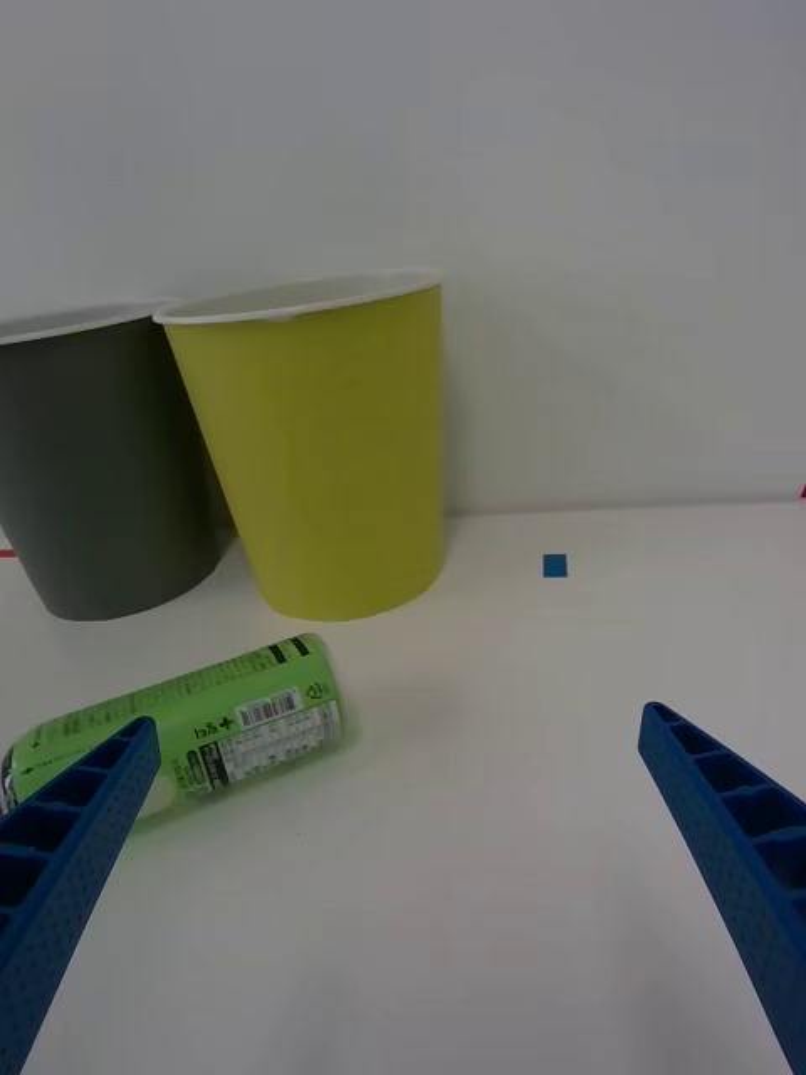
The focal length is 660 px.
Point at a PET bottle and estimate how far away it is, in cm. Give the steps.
Location: (202, 734)
Opposite edges: (149, 686), (188, 799)
Apparent size = √((188 - 149)² + (799 - 686)²) = 120 px
Real size ≈ 6.1 cm
Depth = focal length · real size / apparent size = 660 · 6.1 / 120 = 33.5 cm
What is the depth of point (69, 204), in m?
0.558
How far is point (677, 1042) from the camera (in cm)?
22.8
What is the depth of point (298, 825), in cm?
33.2
